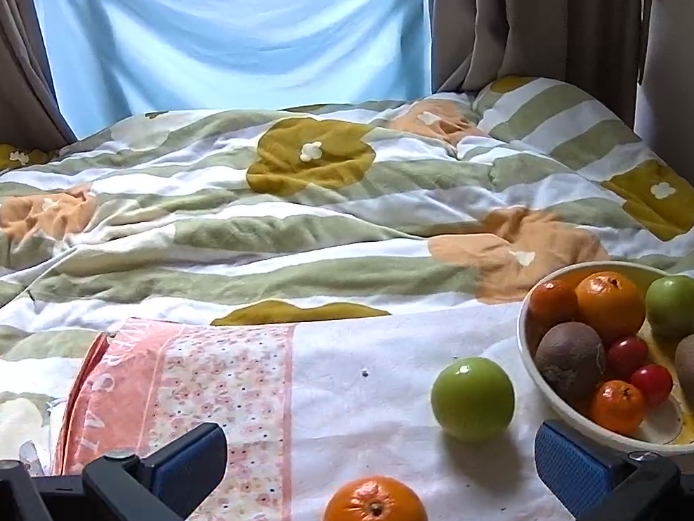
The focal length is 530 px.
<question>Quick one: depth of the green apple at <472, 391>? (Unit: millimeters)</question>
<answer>About 327 mm</answer>
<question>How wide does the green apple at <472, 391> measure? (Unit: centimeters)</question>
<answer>About 5 cm</answer>
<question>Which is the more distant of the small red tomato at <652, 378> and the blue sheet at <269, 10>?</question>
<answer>The blue sheet</answer>
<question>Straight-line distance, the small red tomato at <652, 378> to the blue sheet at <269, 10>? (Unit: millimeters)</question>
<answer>About 1438 mm</answer>
